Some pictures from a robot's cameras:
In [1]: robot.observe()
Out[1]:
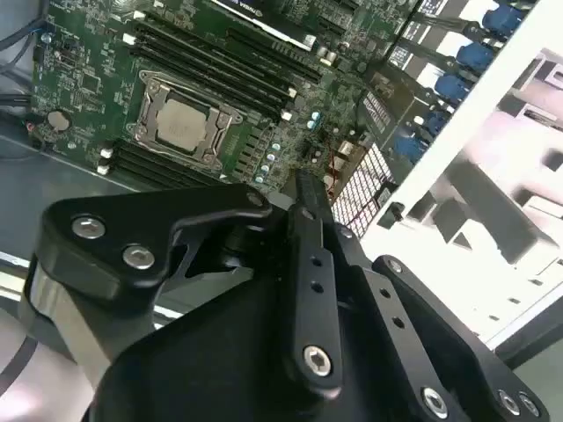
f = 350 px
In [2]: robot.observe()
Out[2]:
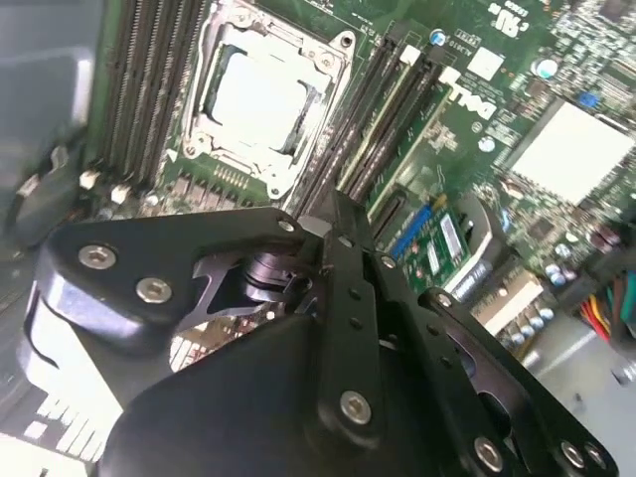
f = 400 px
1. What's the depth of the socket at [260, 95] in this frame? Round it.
21 centimeters
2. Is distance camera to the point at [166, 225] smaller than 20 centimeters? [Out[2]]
yep
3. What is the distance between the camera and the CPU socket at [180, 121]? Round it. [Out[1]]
34 centimeters
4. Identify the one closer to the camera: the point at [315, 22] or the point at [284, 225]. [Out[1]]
the point at [284, 225]
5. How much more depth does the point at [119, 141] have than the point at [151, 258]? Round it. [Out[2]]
16 centimeters
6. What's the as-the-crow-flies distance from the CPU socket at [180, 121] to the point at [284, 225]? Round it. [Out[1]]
25 centimeters
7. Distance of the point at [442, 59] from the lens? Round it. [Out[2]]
18 centimeters
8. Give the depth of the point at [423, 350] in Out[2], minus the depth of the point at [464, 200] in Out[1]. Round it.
-30 centimeters
